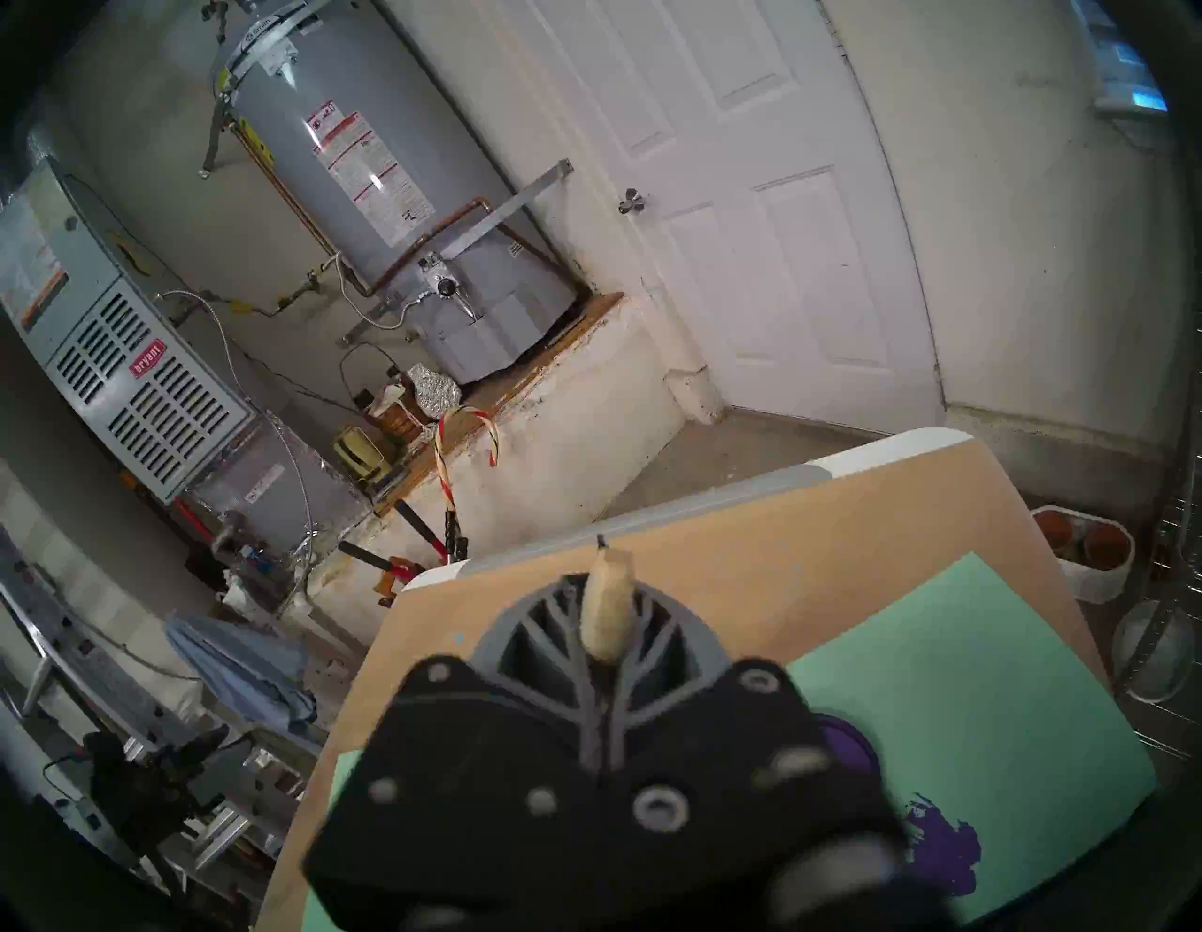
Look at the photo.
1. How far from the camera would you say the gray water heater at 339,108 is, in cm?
Around 116.9 centimetres.
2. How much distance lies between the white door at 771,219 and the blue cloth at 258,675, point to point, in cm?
~164.7 centimetres
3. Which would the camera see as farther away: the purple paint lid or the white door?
Looks like the white door.
